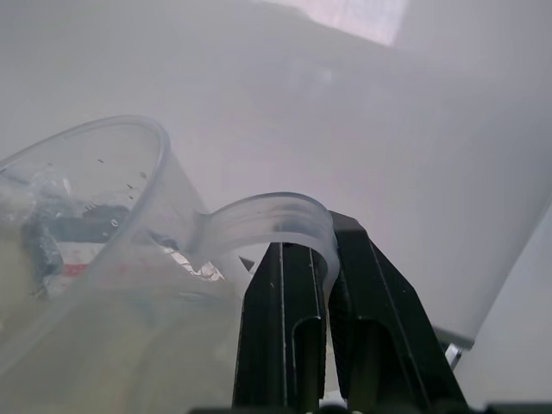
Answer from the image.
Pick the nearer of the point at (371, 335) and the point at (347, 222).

point at (371, 335)

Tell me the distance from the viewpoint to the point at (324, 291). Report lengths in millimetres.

71

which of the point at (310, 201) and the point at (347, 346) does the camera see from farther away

point at (310, 201)

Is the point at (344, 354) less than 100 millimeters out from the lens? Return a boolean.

true

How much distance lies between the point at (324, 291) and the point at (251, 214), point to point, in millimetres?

25

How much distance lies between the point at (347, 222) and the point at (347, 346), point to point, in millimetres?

30

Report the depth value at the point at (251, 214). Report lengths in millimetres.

82

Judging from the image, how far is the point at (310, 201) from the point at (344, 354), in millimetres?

36

